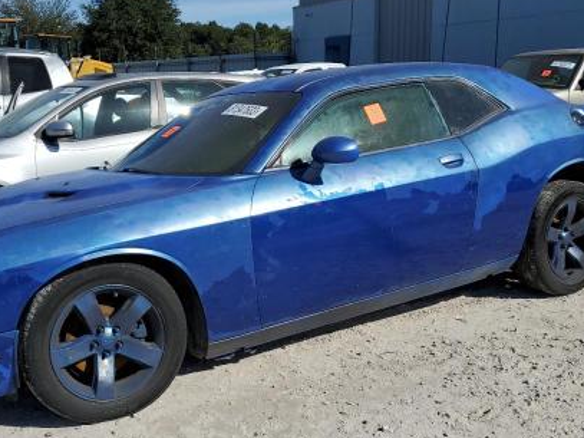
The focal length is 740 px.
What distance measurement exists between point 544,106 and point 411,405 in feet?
7.47

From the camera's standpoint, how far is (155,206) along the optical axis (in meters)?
3.40

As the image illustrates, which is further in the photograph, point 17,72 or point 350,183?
point 17,72

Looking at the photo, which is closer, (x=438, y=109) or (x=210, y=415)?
(x=210, y=415)

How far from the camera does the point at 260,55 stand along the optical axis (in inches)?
1337

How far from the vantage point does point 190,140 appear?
421 centimetres

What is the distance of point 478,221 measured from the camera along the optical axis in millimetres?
4238

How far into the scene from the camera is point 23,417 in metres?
3.34

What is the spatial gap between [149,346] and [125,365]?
0.52 feet

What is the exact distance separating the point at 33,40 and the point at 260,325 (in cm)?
2062

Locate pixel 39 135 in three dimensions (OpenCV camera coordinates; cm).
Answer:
(-208, -69, 607)

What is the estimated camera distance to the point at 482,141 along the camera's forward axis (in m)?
4.32

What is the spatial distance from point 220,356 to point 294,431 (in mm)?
632

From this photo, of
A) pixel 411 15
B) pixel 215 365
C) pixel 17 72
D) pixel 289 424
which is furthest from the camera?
pixel 411 15

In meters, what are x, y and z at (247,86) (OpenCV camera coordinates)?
(-0.27, -0.79, 4.50)

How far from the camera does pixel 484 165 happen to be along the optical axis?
4.25 meters

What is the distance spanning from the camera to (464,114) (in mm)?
4428

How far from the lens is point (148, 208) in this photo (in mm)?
3379

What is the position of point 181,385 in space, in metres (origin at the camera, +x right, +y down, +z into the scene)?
(-0.55, 0.84, 3.67)

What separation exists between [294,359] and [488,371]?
0.98 metres

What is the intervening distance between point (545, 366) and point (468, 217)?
2.95 feet

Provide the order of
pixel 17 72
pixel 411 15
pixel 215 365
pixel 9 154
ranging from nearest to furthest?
pixel 215 365 < pixel 9 154 < pixel 17 72 < pixel 411 15
